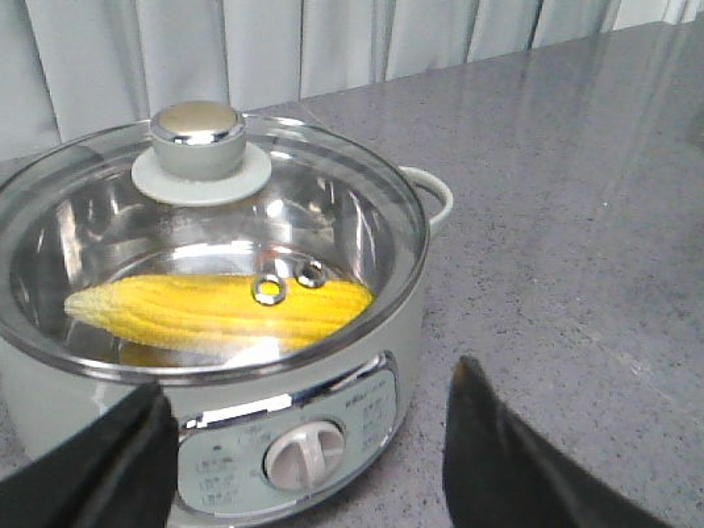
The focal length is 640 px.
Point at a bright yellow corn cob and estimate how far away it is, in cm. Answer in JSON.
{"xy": [186, 312], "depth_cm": 36.1}
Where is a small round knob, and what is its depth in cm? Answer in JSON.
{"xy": [198, 134], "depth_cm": 30.2}
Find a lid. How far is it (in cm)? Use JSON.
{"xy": [157, 296], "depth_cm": 36.6}
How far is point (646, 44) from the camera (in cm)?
98.2
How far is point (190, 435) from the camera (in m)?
0.269
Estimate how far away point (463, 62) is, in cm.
90.5
